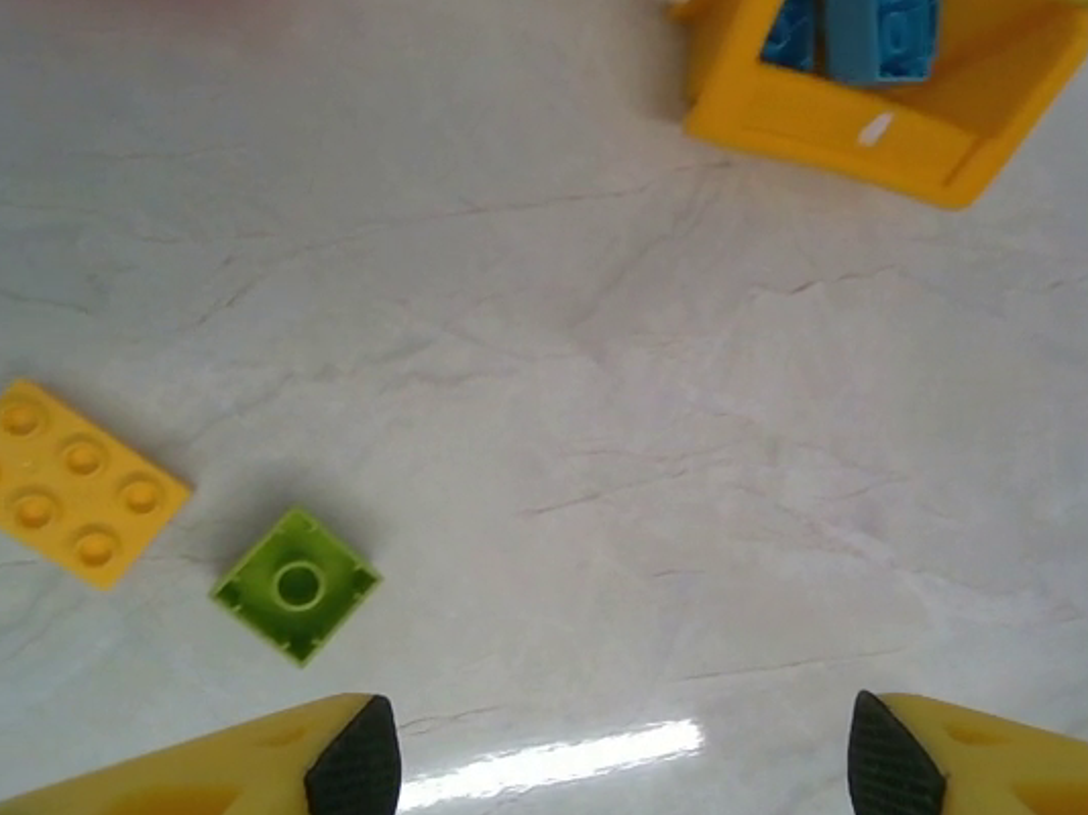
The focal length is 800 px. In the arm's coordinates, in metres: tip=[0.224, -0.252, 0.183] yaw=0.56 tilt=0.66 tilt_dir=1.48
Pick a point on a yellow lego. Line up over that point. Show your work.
Yellow lego: at (60, 483)
Spot straight below the gripper: (390, 579)
Offset right in the image ≈ -0.082 m
Offset up in the image ≈ 0.030 m
Image right, in the arm's axes = (cos(yaw), sin(yaw)) = (cos(0.56), sin(0.56)) = (0.847, 0.531)
Image up, in the arm's axes = (-sin(yaw), cos(yaw)) = (-0.531, 0.847)
Move = offset right × image right + offset up × image up = -0.082 × (0.847, 0.531) + 0.030 × (-0.531, 0.847) = (-0.085, -0.018) m
Goal = tip + move = (0.224, -0.252) + (-0.085, -0.018) = (0.139, -0.270) m
Distance to move = √((-0.085)² + (-0.018)²) = 0.087 m
Lined up before moving (within 0.02 m)? 0.087 ≥ 0.02, so no
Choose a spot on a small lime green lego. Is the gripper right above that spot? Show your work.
Small lime green lego: at (294, 585)
Spot straight below the gripper: (390, 579)
Offset right in the image ≈ -0.028 m
Offset up in the image ≈ 0.002 m
Image right, in the arm's axes = (cos(yaw), sin(yaw)) = (cos(0.56), sin(0.56)) = (0.847, 0.531)
Image up, in the arm's axes = (-sin(yaw), cos(yaw)) = (-0.531, 0.847)
Move = offset right × image right + offset up × image up = -0.028 × (0.847, 0.531) + 0.002 × (-0.531, 0.847) = (-0.025, -0.013) m
Goal = tip + move = (0.224, -0.252) + (-0.025, -0.013) = (0.199, -0.265) m
Distance to move = √((-0.025)² + (-0.013)²) = 0.028 m
Lined up (within 0.02 m)? 0.028 ≥ 0.02, so no
